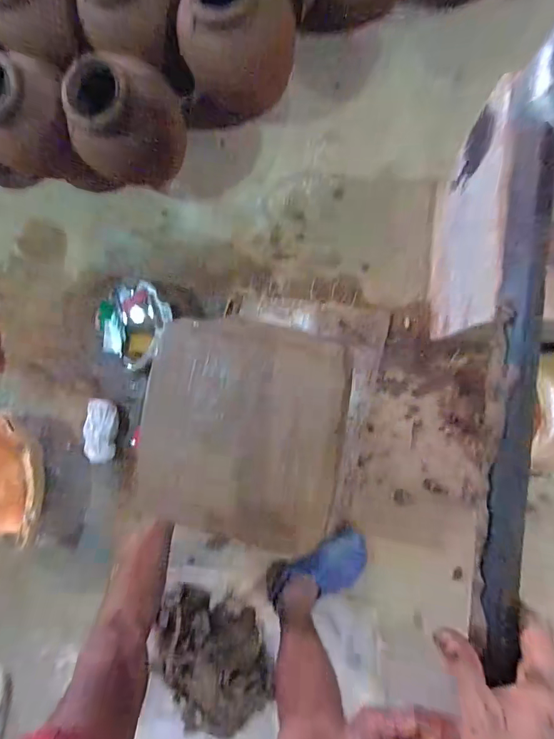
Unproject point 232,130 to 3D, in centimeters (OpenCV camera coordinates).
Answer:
(-11.1, -60.2, 97.7)

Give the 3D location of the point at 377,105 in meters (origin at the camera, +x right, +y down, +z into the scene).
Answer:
(0.244, -0.646, 0.965)

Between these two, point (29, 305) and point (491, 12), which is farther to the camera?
point (29, 305)

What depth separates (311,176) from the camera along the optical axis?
3.311 feet

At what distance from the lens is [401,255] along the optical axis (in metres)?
0.98

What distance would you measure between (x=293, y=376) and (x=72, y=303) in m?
0.70

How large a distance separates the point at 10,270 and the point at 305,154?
0.88 meters

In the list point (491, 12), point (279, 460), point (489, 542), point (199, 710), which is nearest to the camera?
point (489, 542)

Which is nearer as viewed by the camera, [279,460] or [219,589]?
[279,460]

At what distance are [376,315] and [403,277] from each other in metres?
0.11

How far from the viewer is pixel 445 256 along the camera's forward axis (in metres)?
0.89

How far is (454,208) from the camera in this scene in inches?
33.01

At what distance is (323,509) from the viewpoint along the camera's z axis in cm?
68.7

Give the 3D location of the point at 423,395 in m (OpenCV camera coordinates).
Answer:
(0.338, 0.056, 0.981)

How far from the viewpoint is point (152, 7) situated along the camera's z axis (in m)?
0.78

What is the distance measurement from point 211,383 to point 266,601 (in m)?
0.60

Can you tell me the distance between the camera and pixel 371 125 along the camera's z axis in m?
0.98

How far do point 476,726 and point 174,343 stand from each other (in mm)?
609

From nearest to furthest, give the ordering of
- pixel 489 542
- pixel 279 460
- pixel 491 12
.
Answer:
pixel 489 542, pixel 279 460, pixel 491 12

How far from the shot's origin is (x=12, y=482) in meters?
1.16

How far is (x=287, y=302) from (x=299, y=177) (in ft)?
1.06

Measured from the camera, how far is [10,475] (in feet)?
3.77

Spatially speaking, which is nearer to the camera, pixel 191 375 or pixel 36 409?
pixel 191 375
